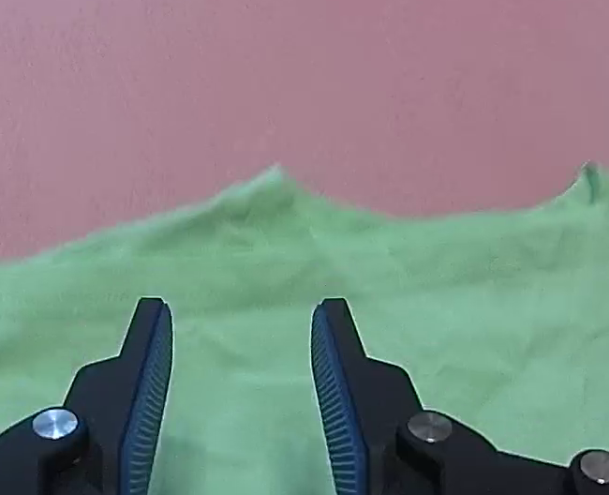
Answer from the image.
farther from lens, the light green small shirt near (423, 332) or point (200, 380) - The light green small shirt near (423, 332).
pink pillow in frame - No.
